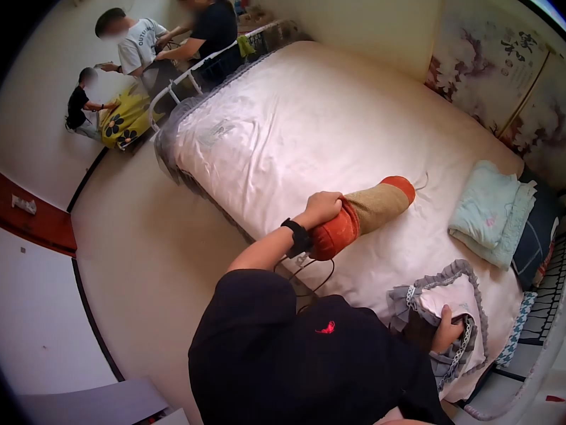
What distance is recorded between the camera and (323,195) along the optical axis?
0.52 metres

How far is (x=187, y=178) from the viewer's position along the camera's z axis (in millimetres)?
1343

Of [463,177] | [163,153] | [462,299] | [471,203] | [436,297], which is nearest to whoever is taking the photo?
[436,297]

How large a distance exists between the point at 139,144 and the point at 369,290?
291.6 cm

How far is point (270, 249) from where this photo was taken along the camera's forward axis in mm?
437

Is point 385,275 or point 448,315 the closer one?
point 448,315

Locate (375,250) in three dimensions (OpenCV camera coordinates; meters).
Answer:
(0.349, 0.140, 0.764)

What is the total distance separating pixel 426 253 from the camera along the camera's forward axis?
707 millimetres

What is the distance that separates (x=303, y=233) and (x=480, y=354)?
807 mm

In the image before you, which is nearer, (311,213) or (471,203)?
(311,213)

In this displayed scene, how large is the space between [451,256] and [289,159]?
2.760 ft

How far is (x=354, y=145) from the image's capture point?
99.4 cm

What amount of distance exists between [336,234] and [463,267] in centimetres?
62.0

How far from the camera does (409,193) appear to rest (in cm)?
70.1

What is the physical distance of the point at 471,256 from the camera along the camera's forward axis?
645mm

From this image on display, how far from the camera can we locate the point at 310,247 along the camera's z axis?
0.56 m

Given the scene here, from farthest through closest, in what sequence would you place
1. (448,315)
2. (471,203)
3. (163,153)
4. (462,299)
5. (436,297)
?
(163,153) → (471,203) → (462,299) → (436,297) → (448,315)

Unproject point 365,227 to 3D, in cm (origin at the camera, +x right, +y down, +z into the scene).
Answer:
(22.8, 4.1, 57.0)

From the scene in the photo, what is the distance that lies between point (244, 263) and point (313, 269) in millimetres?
442

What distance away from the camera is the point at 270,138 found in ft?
3.43

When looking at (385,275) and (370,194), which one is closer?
(370,194)

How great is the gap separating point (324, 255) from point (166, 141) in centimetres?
118.1

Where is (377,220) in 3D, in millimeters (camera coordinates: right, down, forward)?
(268, 21, 576)
